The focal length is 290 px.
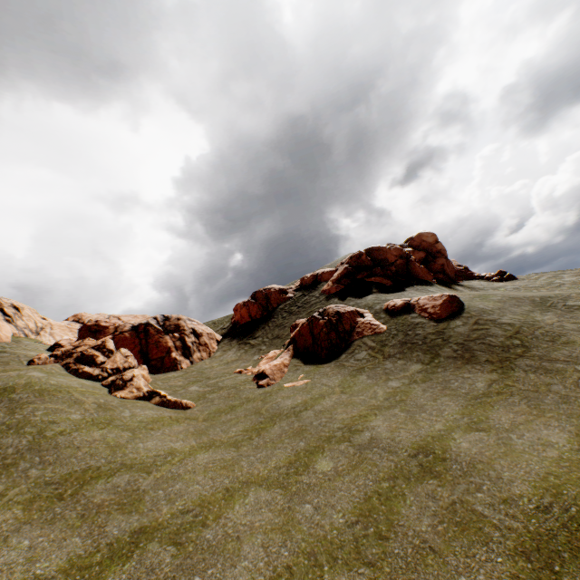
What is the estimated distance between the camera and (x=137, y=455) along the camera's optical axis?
10555 millimetres

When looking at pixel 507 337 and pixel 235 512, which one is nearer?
pixel 235 512

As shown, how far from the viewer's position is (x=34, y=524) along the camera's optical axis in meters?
7.57

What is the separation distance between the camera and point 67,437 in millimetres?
11023

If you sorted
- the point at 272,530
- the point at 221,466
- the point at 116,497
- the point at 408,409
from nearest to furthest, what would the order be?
the point at 272,530 < the point at 116,497 < the point at 221,466 < the point at 408,409

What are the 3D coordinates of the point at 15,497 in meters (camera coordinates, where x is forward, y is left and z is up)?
(8.33, 7.87, -5.95)

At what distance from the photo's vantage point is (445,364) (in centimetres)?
1487

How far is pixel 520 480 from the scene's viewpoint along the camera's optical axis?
7.14 meters

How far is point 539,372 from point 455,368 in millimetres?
3192

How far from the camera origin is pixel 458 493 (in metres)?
7.31

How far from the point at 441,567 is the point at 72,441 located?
12243 millimetres

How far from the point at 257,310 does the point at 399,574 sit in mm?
28402

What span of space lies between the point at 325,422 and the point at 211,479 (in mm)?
4908

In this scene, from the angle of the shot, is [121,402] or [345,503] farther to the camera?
[121,402]

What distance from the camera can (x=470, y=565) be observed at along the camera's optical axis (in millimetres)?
5797

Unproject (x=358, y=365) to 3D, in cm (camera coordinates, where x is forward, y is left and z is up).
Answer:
(1741, -411, -454)

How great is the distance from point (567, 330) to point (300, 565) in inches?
663

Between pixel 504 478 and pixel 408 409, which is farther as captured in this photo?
pixel 408 409

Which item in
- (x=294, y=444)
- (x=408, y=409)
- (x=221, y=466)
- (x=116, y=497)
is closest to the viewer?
(x=116, y=497)

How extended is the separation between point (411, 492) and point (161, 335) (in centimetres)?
2390

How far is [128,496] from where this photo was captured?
28.1ft

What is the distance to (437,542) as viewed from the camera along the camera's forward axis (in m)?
6.35

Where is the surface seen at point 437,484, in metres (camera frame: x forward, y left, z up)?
(7.72, -3.92, -5.18)
